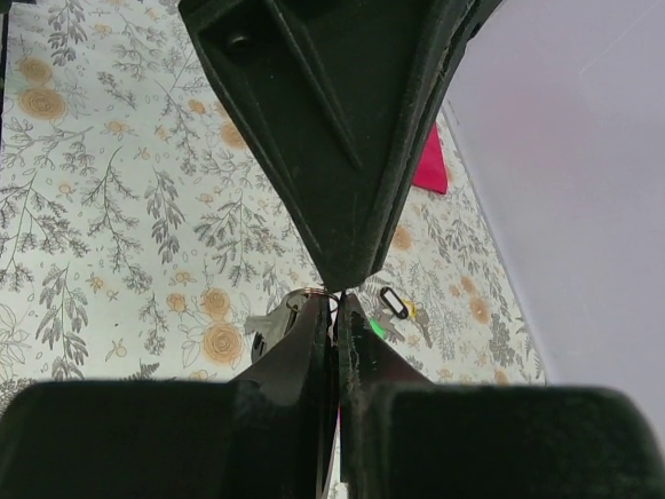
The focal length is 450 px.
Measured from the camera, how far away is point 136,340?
385mm

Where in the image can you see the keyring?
(297, 298)

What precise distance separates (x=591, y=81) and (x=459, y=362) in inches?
18.95

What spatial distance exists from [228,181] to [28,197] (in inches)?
7.72

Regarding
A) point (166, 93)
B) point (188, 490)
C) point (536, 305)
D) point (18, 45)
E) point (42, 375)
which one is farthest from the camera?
point (536, 305)

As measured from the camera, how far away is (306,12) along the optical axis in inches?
4.45

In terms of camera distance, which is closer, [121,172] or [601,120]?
[121,172]

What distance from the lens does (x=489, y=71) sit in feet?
2.751

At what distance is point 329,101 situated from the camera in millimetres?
115

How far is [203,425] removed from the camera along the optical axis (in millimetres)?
33

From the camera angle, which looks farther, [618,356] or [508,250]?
[508,250]

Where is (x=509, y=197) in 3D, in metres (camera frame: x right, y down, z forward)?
(0.318, -0.093, 0.797)

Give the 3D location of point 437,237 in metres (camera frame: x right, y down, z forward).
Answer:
(0.164, -0.019, 0.696)

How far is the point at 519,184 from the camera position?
0.783 m

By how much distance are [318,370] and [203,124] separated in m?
0.498

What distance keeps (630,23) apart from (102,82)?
720 millimetres

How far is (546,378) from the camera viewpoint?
0.697 meters

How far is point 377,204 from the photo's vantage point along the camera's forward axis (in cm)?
12.1
